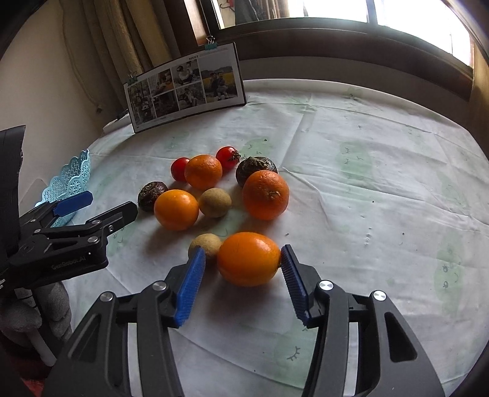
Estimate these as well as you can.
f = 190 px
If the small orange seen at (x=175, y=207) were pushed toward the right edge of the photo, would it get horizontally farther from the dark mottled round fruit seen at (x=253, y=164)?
No.
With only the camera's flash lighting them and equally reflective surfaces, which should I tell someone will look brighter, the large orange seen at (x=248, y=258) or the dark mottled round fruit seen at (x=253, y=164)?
The large orange.
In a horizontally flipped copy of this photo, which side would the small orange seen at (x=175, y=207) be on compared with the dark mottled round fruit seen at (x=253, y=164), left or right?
Right.
